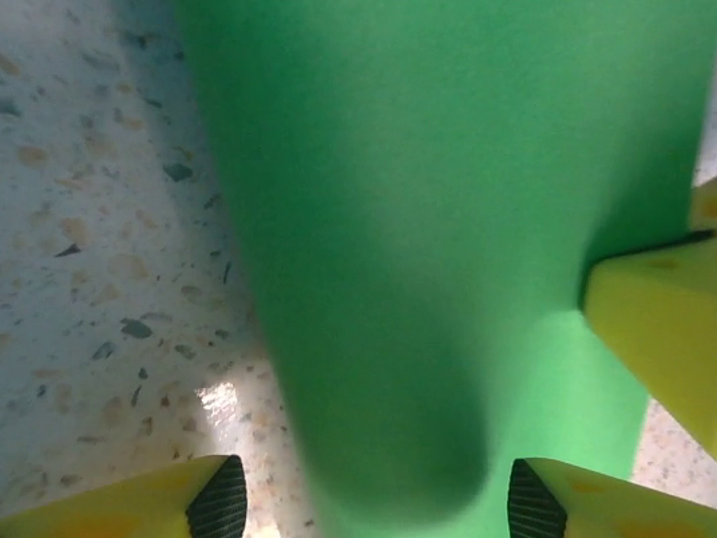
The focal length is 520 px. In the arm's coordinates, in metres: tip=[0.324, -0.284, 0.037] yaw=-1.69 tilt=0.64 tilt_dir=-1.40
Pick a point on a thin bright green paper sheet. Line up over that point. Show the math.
Thin bright green paper sheet: at (400, 288)
Going straight down, the gripper lands at: (342, 451)
Gap right in the picture ≈ 0.008 m
Gap up in the picture ≈ 0.034 m
Picture right, in the arm's axes = (cos(yaw), sin(yaw)) = (cos(-1.69), sin(-1.69)) = (-0.119, -0.993)
Picture up, in the arm's axes = (-sin(yaw), cos(yaw)) = (0.993, -0.119)
Move = gap right * picture right + gap up * picture up = 0.008 * (-0.119, -0.993) + 0.034 * (0.993, -0.119) = (0.033, -0.012) m
New position = tip + move = (0.324, -0.284) + (0.033, -0.012) = (0.357, -0.296) m
Distance to move = sqrt(0.033^2 + (-0.012)^2) = 0.035 m
Lined up already (within 0.02 m)? 0.035 >= 0.02, so no
